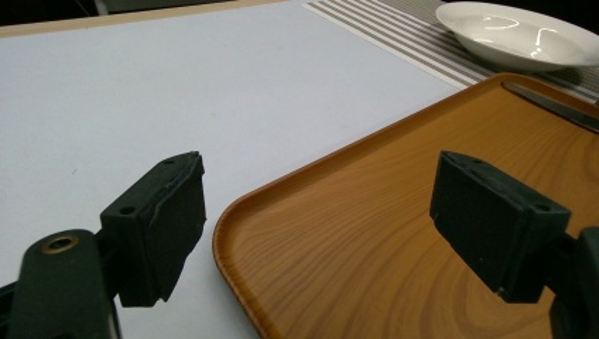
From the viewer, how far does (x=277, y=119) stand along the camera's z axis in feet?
0.855

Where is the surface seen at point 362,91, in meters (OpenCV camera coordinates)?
(0.063, -0.079, 0.309)

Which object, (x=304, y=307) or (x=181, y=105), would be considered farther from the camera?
(x=181, y=105)

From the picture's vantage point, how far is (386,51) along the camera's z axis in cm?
38.6

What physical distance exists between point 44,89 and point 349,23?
37.4 centimetres

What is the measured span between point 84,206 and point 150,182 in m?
0.134

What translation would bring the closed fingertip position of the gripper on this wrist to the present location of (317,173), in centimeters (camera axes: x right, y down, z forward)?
(0.2, 0.0, 9.6)

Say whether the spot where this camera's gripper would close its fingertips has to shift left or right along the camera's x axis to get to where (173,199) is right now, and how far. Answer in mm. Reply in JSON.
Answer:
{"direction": "left", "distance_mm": 42}

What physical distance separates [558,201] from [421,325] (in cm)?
15.2

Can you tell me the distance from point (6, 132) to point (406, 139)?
0.302m

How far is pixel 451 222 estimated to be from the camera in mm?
94

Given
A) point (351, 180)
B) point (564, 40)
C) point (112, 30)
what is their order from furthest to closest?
point (564, 40) > point (112, 30) > point (351, 180)

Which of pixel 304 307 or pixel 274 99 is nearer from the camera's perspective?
pixel 304 307

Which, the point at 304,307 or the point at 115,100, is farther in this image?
the point at 115,100

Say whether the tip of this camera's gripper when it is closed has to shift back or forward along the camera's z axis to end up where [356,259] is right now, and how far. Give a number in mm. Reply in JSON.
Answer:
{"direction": "forward", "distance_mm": 56}

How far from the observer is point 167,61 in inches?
12.53

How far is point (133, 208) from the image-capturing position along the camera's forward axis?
2.74 inches

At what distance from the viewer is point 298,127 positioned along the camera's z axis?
0.256 meters

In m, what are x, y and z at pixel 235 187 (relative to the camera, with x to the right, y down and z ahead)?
(-0.042, 0.011, 0.202)

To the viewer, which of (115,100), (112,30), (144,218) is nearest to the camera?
(144,218)

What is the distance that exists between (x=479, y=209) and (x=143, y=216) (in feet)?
0.277

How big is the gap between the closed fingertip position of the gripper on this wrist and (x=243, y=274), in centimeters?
7.8

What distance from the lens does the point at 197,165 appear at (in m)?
0.095

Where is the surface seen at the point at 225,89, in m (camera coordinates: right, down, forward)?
(-0.070, -0.075, 0.288)

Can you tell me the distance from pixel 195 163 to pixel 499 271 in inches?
3.48

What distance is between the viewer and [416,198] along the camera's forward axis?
20.4 cm

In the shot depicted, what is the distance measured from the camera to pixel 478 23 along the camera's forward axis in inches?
17.58
